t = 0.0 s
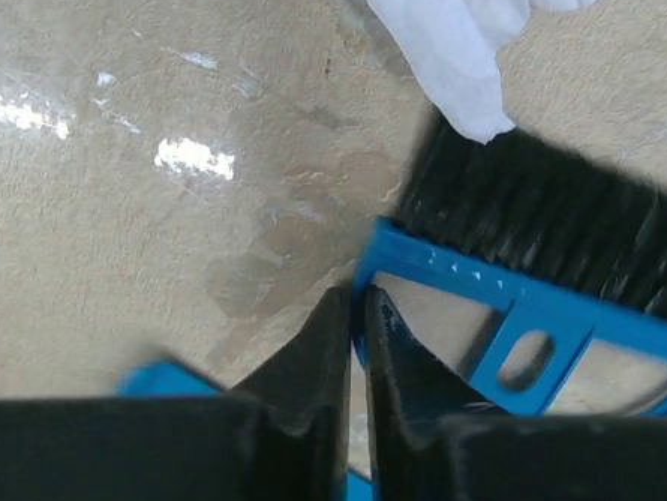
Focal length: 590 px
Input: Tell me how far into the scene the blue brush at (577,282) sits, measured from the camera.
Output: Close to 0.150 metres.
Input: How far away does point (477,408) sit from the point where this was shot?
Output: I'd say 0.077 metres.
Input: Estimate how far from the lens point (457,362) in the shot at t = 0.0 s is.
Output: Looks like 0.164 metres.
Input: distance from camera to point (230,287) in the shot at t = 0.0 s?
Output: Roughly 0.151 metres.
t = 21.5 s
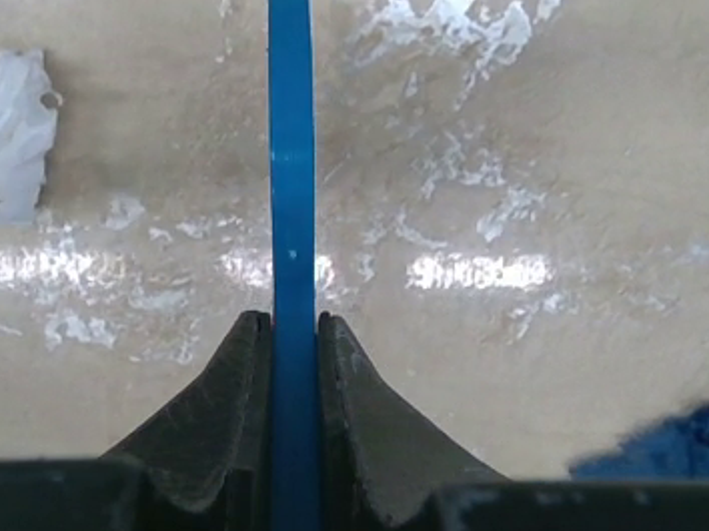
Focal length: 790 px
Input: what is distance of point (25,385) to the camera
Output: Its depth is about 0.321 metres.
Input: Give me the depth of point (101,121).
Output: 0.289 metres.
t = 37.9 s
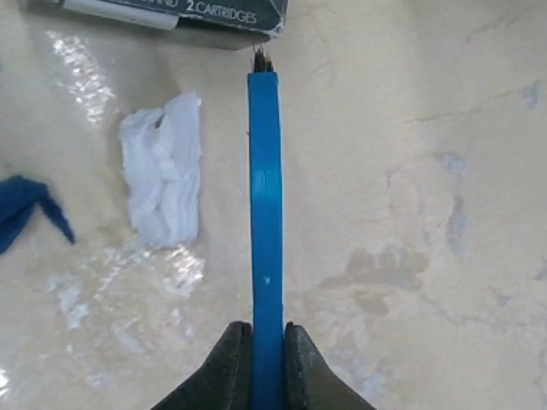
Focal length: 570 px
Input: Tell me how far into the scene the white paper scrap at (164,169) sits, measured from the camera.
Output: It's roughly 0.275 metres from the lens.
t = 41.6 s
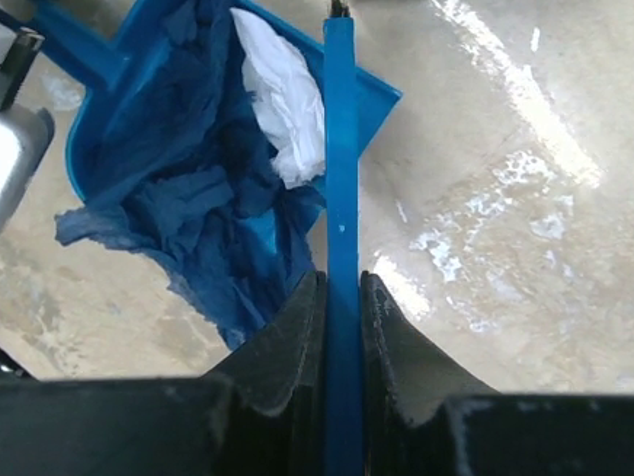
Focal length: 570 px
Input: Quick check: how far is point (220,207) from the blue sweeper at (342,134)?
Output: approx 0.126 metres
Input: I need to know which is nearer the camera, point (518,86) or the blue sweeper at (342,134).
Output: Pretty sure it's the blue sweeper at (342,134).
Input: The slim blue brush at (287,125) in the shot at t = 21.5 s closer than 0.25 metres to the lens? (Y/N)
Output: Y
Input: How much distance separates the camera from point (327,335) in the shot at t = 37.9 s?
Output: 0.328 metres.
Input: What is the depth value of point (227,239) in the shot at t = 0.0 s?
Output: It's about 0.145 metres away.
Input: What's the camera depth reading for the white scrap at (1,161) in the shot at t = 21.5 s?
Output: I'd say 0.276 metres.
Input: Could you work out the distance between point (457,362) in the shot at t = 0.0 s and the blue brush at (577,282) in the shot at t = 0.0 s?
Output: It's about 0.039 metres.
